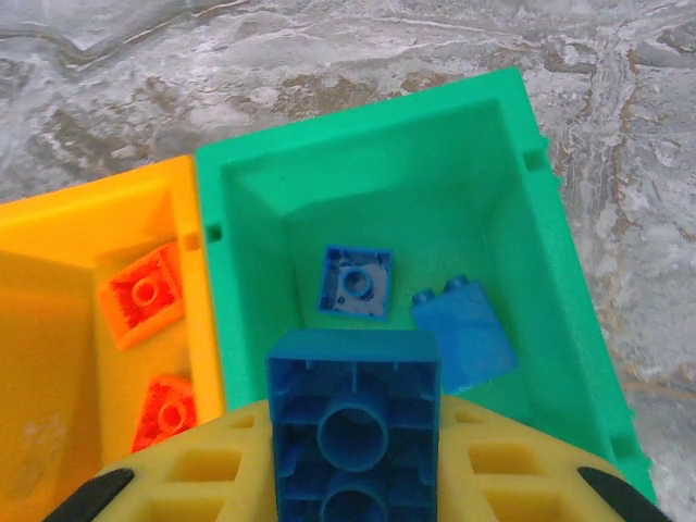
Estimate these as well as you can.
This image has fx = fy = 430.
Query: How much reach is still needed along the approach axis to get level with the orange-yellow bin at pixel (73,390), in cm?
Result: roughly 9.7 centimetres
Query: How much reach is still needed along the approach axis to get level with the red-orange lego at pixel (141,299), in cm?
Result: roughly 11.6 centimetres
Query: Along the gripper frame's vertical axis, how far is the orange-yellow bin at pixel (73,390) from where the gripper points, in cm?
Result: down 7.9 centimetres
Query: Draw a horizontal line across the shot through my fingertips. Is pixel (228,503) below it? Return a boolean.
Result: true
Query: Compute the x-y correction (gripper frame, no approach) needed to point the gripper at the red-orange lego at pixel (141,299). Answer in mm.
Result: left 106 millimetres, then down 37 millimetres
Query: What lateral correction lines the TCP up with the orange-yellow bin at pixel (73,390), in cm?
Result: left 14.1 centimetres
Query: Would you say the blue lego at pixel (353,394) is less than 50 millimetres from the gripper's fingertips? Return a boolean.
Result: true
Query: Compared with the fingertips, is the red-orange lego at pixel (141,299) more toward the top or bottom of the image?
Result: top
